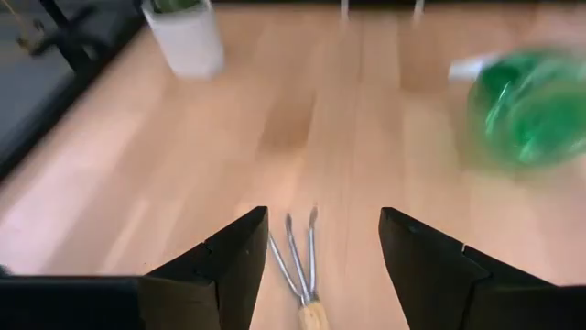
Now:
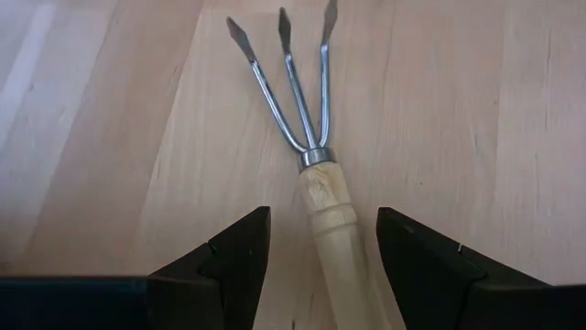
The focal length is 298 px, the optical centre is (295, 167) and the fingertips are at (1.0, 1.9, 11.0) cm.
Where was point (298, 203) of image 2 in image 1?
[297, 329]
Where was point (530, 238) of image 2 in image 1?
out of view
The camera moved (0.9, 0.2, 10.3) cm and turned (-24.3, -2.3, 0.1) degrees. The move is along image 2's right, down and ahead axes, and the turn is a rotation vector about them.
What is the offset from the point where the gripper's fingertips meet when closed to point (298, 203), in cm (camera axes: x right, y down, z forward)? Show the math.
Same point in image 1: (297, 329)
Lens distortion: small, but there's too little parallax to triangulate reliably
Depth ≈ 11.9 cm
Right of the camera = (x − centre x) × depth / focal length = (298 − 295) × 11.9 / 298 = 0.1 cm
Down from the camera = (y − centre y) × depth / focal length = (203 − 167) × 11.9 / 298 = 1.4 cm
From the fingertips = (right, down, depth) − fingertips = (0.1, 1.4, 11.9) − (1.0, 1.9, 11.0) = (-0.9, -0.5, 0.9) cm
Would the fingertips close on that exact spot? maybe
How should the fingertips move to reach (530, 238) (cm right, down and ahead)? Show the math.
Same point in image 1: out of view, so can't triangulate
Depth ≈ 10.7 cm
Right of the camera ≈ 8.6 cm
Down from the camera ≈ 2.6 cm
From the fingertips = (right, down, depth) − fingertips = (8.6, 2.6, 10.7) − (1.0, 1.9, 11.0) = (7.6, 0.7, -0.3) cm
Would the fingertips close on that exact spot? no
